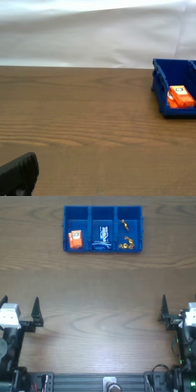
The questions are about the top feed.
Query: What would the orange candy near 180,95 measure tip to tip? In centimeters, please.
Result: around 6.1 cm
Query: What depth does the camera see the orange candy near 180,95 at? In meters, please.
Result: around 0.385 m
